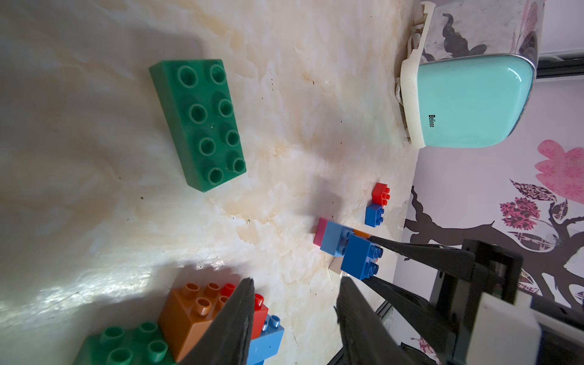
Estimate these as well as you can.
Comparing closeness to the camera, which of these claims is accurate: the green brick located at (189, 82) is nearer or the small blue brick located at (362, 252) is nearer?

The green brick is nearer.

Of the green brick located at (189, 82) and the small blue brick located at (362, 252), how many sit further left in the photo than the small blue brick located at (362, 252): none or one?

One.

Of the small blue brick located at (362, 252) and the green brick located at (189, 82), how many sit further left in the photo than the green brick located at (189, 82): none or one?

None.

